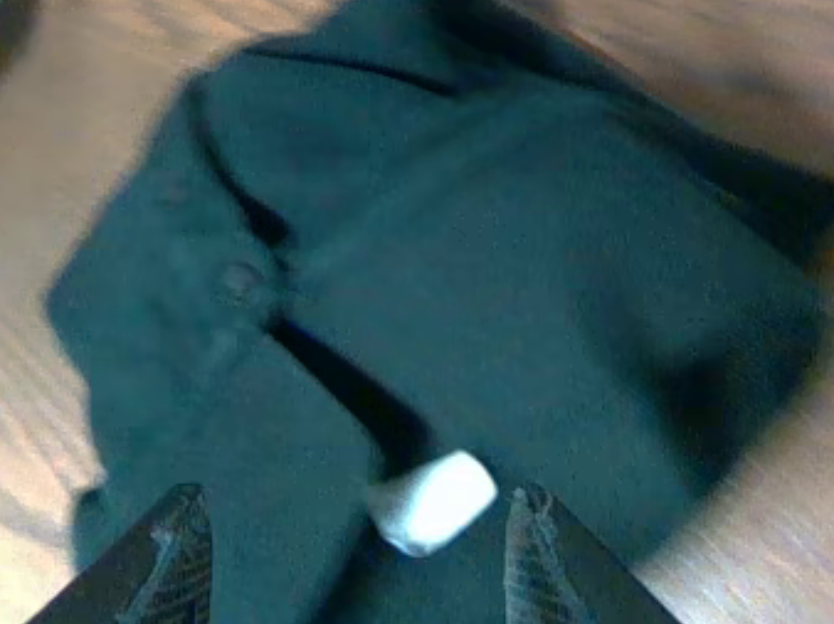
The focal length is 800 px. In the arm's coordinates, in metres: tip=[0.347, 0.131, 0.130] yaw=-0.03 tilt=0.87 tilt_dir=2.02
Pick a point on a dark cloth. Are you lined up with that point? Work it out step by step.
Dark cloth: pixel (430, 255)
Going straight down, the gripper lands at: (616, 533)
Offset right in the picture: about -0.017 m
Offset up in the picture: about 0.057 m
Picture right, in the arm's axes = (cos(yaw), sin(yaw)) = (cos(-0.03), sin(-0.03)) = (1.000, -0.030)
Picture up, in the arm's axes = (-sin(yaw), cos(yaw)) = (0.030, 1.000)
Move = offset right * picture right + offset up * picture up = -0.017 * (1.000, -0.030) + 0.057 * (0.030, 1.000) = (-0.015, 0.058) m
Goal = tip + move = (0.347, 0.131) + (-0.015, 0.058) = (0.332, 0.189) m
Distance to move = sqrt((-0.015)^2 + 0.058^2) = 0.060 m
Lined up (within 0.02 m)? 0.060 >= 0.02, so no
